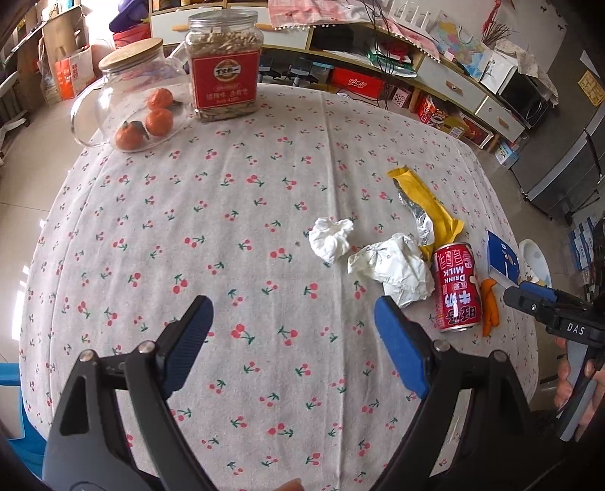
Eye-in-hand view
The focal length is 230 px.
Is pixel x=210, y=157 in front of pixel x=393, y=283, as seen from the camera? (Y/N) -> N
Is pixel x=357, y=147 in front of pixel x=127, y=164, as seen from the camera? (Y/N) -> N
Is pixel x=266, y=91 in front of pixel x=252, y=265, as seen from the camera? (Y/N) -> N
How far does pixel x=275, y=203 lie from the point of view of this shot? Use inches. Tell me briefly. -> It's roughly 9.0 inches from the lens.
